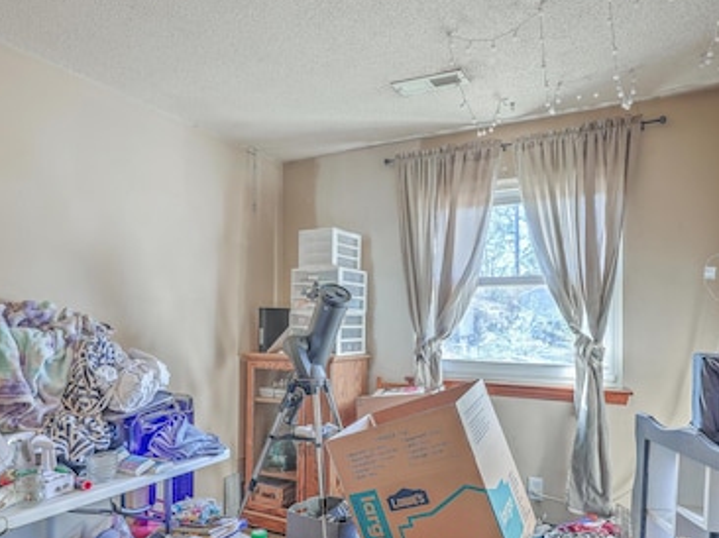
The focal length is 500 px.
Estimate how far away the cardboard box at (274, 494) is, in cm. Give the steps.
Opposite edges: (249, 498), (294, 499)
True size ~ 28.7 cm
Size in pixels = sqrt((294 - 249)**2 + (499 - 498)**2) = 45 px
Distance = focal length * true size / size in pixels = 500 * 28.7 / 45 = 318.9 cm
